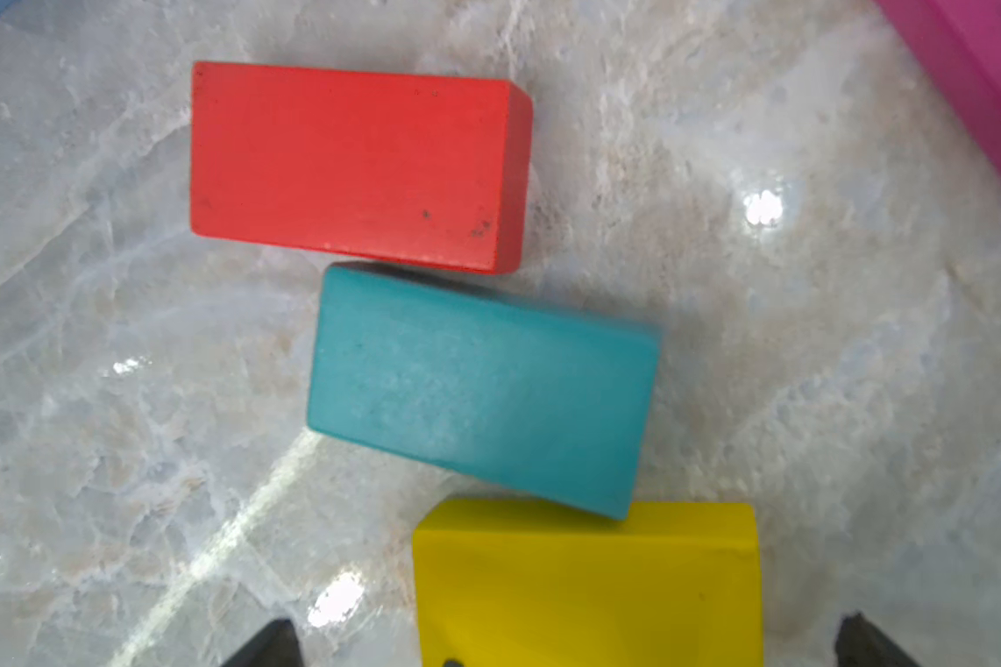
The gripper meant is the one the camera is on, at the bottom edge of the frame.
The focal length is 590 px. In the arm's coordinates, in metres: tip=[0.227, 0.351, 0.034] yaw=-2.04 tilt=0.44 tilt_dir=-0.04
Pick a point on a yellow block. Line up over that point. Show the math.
Yellow block: at (589, 613)
Spot straight below the gripper: (588, 627)
Error right in the image ≈ 0.000 m
Error up in the image ≈ 0.002 m
Image right, in the arm's axes = (cos(yaw), sin(yaw)) = (cos(-2.04), sin(-2.04)) = (-0.452, -0.892)
Image up, in the arm's axes = (-sin(yaw), cos(yaw)) = (0.892, -0.452)
Move = error right · image right + error up · image up = 0.000 · (-0.452, -0.892) + 0.002 · (0.892, -0.452) = (0.002, -0.001) m
Goal = tip + move = (0.227, 0.351) + (0.002, -0.001) = (0.229, 0.350) m
Distance to move = √(0.002² + (-0.001)²) = 0.002 m
Lined up to begin with (within 0.02 m)? 0.002 < 0.02, so yes
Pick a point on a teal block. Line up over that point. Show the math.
Teal block: at (484, 389)
Spot straight below the gripper: (588, 627)
Error right in the image ≈ -0.019 m
Error up in the image ≈ 0.037 m
Image right, in the arm's axes = (cos(yaw), sin(yaw)) = (cos(-2.04), sin(-2.04)) = (-0.452, -0.892)
Image up, in the arm's axes = (-sin(yaw), cos(yaw)) = (0.892, -0.452)
Move = error right · image right + error up · image up = -0.019 · (-0.452, -0.892) + 0.037 · (0.892, -0.452) = (0.042, 0.000) m
Goal = tip + move = (0.227, 0.351) + (0.042, 0.000) = (0.269, 0.351) m
Distance to move = √(0.042² + 0.000²) = 0.042 m
Lined up to begin with (within 0.02 m)? 0.042 ≥ 0.02, so no
